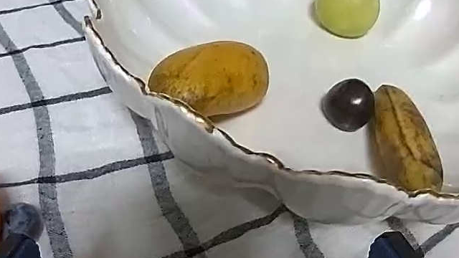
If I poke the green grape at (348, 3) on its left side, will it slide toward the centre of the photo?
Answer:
no
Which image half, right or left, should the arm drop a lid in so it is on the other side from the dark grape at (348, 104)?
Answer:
left
